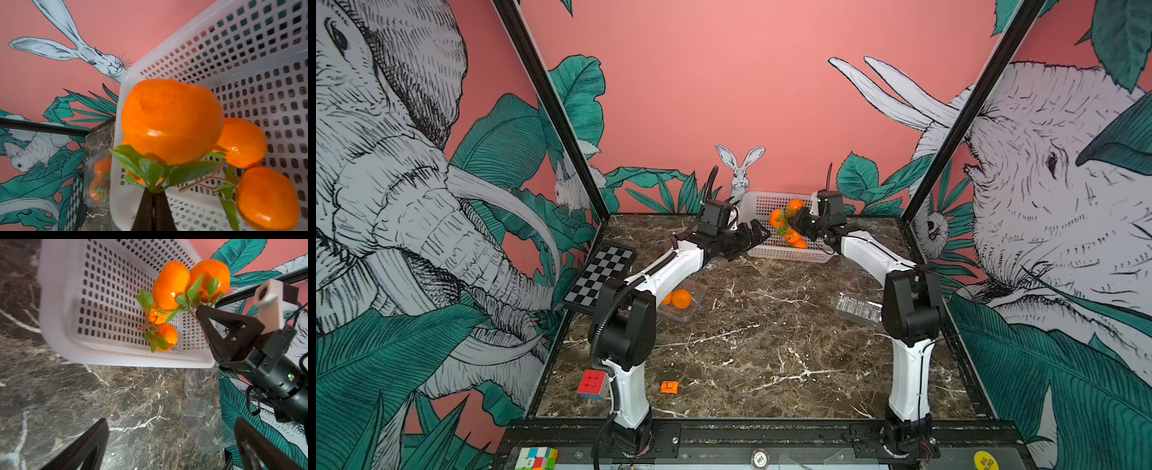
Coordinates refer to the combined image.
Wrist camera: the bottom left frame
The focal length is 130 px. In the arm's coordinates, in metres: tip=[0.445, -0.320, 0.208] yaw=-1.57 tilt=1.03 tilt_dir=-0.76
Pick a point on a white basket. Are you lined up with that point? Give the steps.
White basket: at (54, 299)
Going straight down, the gripper lands at: (85, 399)
Gap right in the image: about -0.068 m
Gap up in the image: about 0.096 m
Image right, in the arm's axes = (cos(yaw), sin(yaw)) = (cos(-1.57), sin(-1.57)) = (0.001, -1.000)
Image up, in the arm's axes = (-sin(yaw), cos(yaw)) = (1.000, 0.001)
Move = gap right * image right + gap up * image up = -0.068 * (0.001, -1.000) + 0.096 * (1.000, 0.001) = (0.096, 0.068) m
New position = tip + move = (0.445, -0.320) + (0.096, 0.068) = (0.541, -0.252) m
Distance to move = sqrt(0.096^2 + 0.068^2) = 0.118 m
Lined up (within 0.02 m)? 0.118 >= 0.02, so no
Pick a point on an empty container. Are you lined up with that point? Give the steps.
Empty container: at (202, 415)
Going straight down, the gripper lands at: (85, 399)
Gap right in the image: about 0.392 m
Gap up in the image: about -0.091 m
Image right, in the arm's axes = (cos(yaw), sin(yaw)) = (cos(-1.57), sin(-1.57)) = (0.001, -1.000)
Image up, in the arm's axes = (-sin(yaw), cos(yaw)) = (1.000, 0.001)
Move = gap right * image right + gap up * image up = 0.392 * (0.001, -1.000) + (-0.091) * (1.000, 0.001) = (-0.091, -0.392) m
New position = tip + move = (0.445, -0.320) + (-0.091, -0.392) = (0.354, -0.712) m
Distance to move = sqrt((-0.091)^2 + (-0.392)^2) = 0.402 m
Lined up (within 0.02 m)? 0.402 >= 0.02, so no
